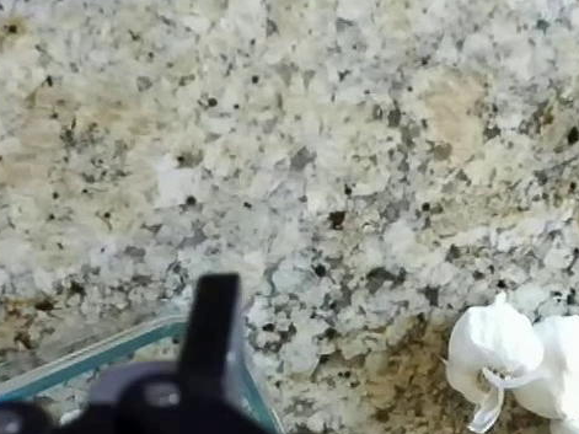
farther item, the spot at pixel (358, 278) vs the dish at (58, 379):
spot at pixel (358, 278)
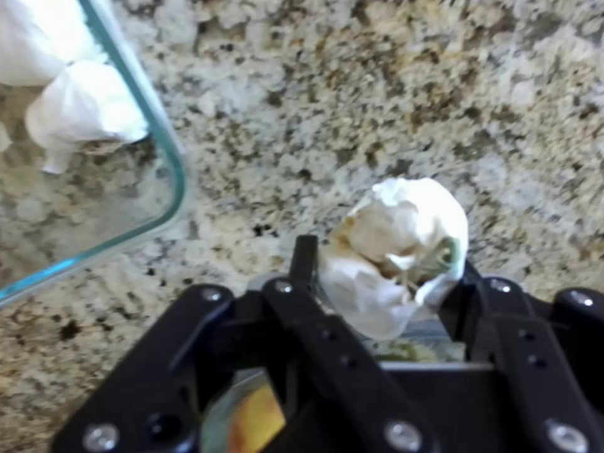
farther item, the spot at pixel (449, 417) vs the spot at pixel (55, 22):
spot at pixel (55, 22)
